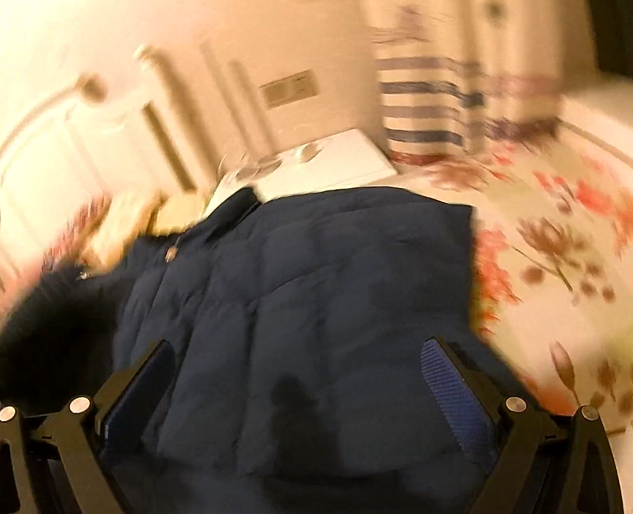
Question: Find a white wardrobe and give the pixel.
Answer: I'd need a view that shows the white wardrobe, and this one doesn't.

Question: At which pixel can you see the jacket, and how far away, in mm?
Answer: (322, 307), 177 millimetres

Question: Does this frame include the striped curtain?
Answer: Yep

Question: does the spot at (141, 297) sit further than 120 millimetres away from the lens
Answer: Yep

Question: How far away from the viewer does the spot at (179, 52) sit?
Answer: 744 millimetres

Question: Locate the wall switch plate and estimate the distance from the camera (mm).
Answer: (290, 88), 887 millimetres

